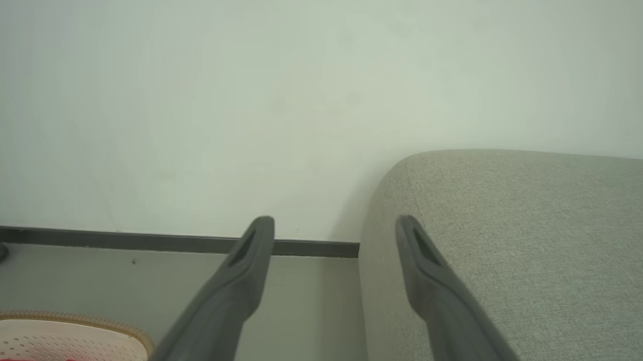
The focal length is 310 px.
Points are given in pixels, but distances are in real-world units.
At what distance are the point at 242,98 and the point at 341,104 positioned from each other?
0.152 meters

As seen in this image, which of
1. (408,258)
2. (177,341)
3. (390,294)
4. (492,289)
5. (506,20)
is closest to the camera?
(177,341)

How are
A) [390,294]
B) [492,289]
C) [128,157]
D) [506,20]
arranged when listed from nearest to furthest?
[492,289] → [390,294] → [506,20] → [128,157]

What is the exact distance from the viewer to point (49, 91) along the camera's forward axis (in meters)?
0.505

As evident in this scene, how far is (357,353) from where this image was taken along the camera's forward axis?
1.660ft

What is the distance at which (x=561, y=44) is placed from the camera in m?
0.415

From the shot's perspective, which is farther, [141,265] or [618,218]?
[141,265]

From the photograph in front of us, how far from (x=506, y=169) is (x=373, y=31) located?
10.05 inches

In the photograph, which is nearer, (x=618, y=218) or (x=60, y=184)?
(x=618, y=218)

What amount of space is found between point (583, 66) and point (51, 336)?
0.872 metres

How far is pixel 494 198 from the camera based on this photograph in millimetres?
326

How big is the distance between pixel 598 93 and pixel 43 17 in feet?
2.669

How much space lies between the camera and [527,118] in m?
0.478

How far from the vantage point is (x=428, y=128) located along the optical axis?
0.502 metres

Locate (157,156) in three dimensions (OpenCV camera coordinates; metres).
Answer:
(-0.287, -0.041, 0.563)

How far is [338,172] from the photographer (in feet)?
1.849

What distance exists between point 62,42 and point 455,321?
0.607 m

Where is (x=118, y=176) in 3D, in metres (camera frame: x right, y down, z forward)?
(-0.376, -0.007, 0.591)

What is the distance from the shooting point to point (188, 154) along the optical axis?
0.558m

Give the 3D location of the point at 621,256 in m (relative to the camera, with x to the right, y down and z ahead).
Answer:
(0.271, 0.067, 0.240)

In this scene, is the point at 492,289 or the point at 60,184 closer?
the point at 492,289

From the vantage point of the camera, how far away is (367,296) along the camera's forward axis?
0.448 meters

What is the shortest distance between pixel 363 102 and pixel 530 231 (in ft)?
0.996
